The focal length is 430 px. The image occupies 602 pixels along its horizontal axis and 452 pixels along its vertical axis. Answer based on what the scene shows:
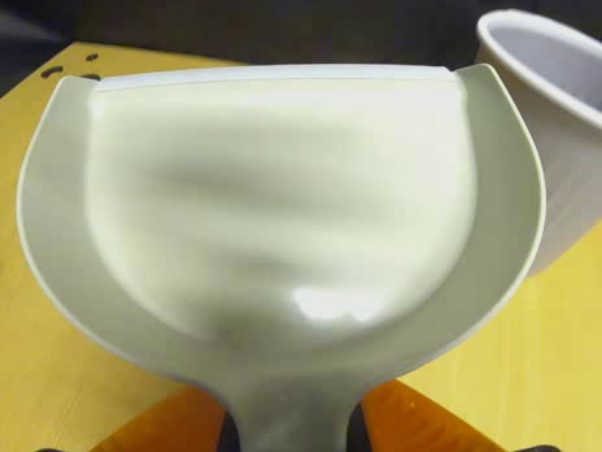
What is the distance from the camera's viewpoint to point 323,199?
165 millimetres

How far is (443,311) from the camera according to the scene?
0.14m

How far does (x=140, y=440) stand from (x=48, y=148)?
0.13 meters

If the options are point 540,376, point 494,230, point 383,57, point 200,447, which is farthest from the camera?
point 383,57

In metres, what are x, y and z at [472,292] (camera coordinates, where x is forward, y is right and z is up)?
(0.135, 0.060, -0.028)

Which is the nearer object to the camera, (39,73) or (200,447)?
(200,447)

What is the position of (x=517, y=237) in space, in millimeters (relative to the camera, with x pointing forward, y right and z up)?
(134, 77, -6)

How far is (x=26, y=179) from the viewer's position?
0.439 ft

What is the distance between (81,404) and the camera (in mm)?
275

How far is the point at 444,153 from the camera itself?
0.17m

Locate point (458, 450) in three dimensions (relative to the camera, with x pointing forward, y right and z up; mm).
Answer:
(87, 40, -66)

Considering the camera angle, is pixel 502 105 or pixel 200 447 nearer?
pixel 200 447

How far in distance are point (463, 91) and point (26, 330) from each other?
39.5 cm

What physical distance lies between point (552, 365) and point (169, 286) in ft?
1.10

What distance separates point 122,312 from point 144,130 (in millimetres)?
89

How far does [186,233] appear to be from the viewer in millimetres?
164

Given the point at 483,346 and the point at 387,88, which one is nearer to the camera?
the point at 387,88

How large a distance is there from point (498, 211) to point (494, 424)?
0.24 metres

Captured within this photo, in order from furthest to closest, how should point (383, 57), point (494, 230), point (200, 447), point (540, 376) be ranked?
1. point (383, 57)
2. point (540, 376)
3. point (494, 230)
4. point (200, 447)

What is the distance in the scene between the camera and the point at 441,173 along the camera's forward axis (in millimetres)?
166

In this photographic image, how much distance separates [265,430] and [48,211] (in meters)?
0.12

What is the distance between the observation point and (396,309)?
155mm

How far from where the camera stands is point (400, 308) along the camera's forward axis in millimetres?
155
